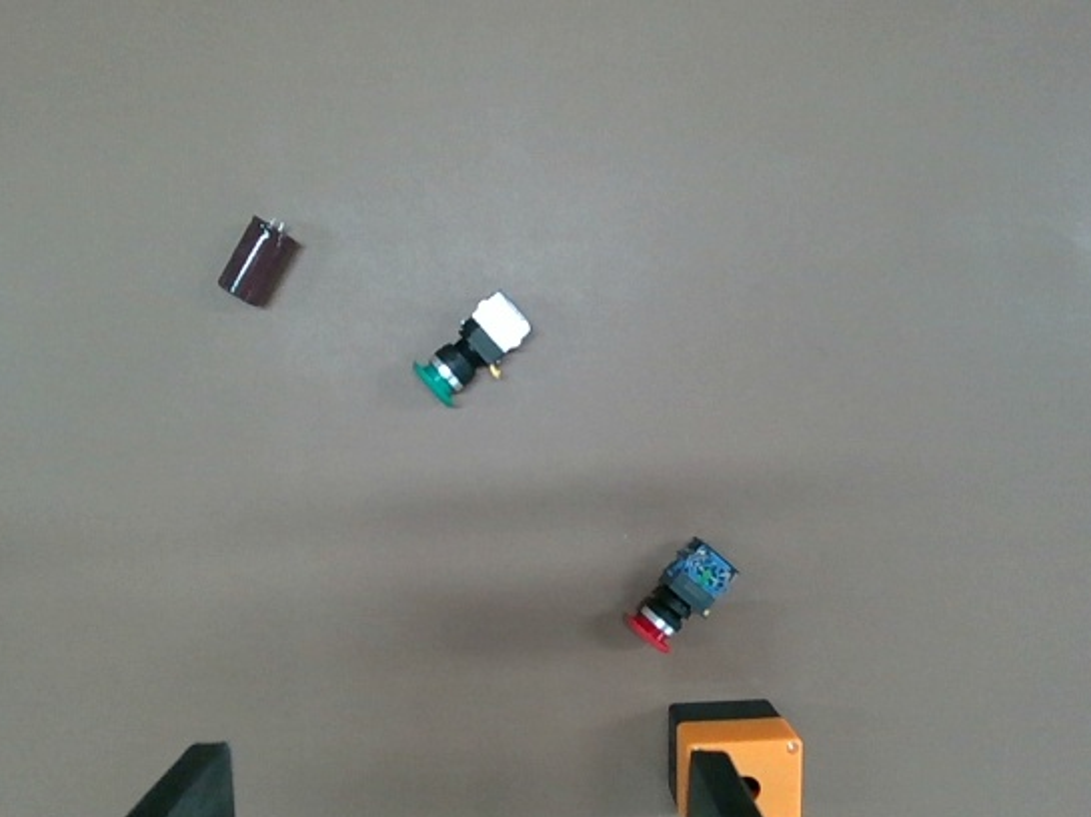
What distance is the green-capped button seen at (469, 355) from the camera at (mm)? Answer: ~507 mm
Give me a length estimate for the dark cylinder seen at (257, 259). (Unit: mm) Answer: ~54 mm
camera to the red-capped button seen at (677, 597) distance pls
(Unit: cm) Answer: ~53.9 cm
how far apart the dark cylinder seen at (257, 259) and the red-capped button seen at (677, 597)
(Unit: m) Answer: ~0.360 m
